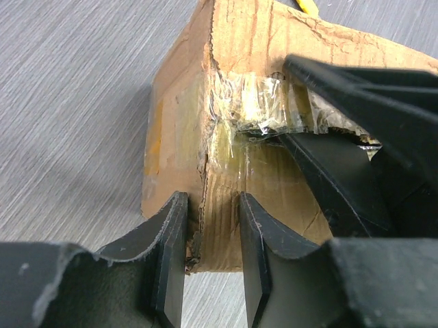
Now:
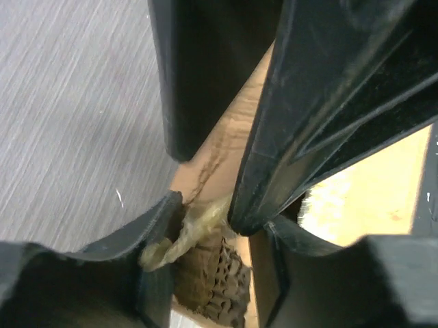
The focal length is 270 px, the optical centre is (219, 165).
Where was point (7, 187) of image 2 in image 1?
[46, 158]
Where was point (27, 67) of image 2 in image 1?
[94, 23]
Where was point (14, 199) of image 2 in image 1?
[53, 173]
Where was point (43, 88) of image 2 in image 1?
[108, 54]
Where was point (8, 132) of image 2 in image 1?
[59, 93]
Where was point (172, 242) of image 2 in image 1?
on the gripper
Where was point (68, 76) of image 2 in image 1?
[138, 49]
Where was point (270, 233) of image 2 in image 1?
on the gripper
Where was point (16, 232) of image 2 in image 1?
[49, 212]
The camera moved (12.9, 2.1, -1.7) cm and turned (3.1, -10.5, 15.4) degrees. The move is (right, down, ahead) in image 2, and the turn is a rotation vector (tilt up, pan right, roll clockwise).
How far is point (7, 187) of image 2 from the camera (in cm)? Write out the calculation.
Match in image 1: (46, 158)
Lens distortion: small
With the camera's turn undone = (46, 158) rotated by (-3.1, 10.5, -15.4) degrees = (114, 208)
Shift in x = 114 - 7 = 107 px
Pixels from centre = 114 - 219 = -105 px
Depth = (focal length × move right - pixels from centre × move ahead) / shift = (270 × 12.9 - (-105) × (-1.7)) / 107 = (3483 - 178.5) / 107 = 3304.5 / 107 = 30.9 cm
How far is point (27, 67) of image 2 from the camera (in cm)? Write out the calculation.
Match in image 1: (94, 23)
Lens distortion: small
With the camera's turn undone = (94, 23) rotated by (-3.1, 10.5, -15.4) degrees = (124, 79)
Shift in x = 124 - 27 = 97 px
Pixels from centre = 124 - 219 = -95 px
Depth = (focal length × move right - pixels from centre × move ahead) / shift = (270 × 12.9 - (-95) × (-1.7)) / 97 = (3483 - 161.5) / 97 = 3321.5 / 97 = 34.2 cm
